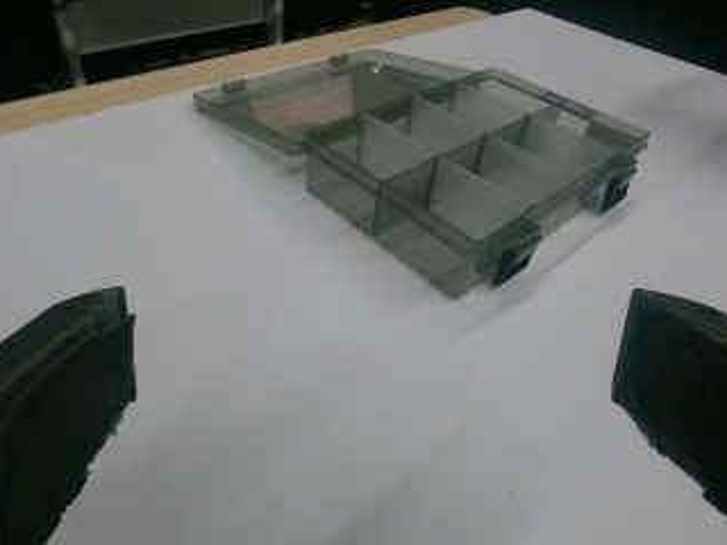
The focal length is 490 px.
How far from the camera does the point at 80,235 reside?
27.2 cm

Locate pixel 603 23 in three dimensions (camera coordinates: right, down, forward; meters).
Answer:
(0.322, -0.335, 0.683)

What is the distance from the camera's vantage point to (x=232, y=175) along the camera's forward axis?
1.078ft

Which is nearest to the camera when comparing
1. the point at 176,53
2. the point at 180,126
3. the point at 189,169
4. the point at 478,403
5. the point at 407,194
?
the point at 478,403

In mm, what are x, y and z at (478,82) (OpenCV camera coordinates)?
(91, -151, 399)

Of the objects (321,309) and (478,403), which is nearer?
(478,403)

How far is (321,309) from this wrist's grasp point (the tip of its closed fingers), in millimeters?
142

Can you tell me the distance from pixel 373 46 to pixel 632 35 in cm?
37.6

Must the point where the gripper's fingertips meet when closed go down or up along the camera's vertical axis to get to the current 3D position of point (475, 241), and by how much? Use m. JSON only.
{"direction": "up", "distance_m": 0.022}

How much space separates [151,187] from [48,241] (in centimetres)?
7.0

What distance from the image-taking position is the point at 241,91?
406 mm

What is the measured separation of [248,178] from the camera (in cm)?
32.8

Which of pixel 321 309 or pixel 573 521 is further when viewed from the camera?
pixel 321 309

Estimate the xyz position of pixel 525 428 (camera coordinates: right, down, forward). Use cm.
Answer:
(7.0, 6.8, 22.0)

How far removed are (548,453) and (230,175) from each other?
248 mm

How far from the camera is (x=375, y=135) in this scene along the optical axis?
320 millimetres

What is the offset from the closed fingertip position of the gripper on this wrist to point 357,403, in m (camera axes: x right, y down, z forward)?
(-0.004, 0.050, 0.104)

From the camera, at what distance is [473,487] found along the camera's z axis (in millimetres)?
198

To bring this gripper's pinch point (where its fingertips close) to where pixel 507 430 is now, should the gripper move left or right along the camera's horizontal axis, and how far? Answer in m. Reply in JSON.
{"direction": "right", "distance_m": 0.060}

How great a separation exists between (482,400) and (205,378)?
125 mm

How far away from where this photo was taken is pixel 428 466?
0.661 ft

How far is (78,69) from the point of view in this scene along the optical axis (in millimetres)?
1452

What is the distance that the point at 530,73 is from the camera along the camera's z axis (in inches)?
20.12

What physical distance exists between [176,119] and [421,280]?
0.776 ft

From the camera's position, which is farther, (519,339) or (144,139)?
(144,139)

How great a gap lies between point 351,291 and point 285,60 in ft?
1.110

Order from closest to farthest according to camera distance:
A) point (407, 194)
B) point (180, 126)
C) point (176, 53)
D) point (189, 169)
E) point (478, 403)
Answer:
1. point (478, 403)
2. point (407, 194)
3. point (189, 169)
4. point (180, 126)
5. point (176, 53)
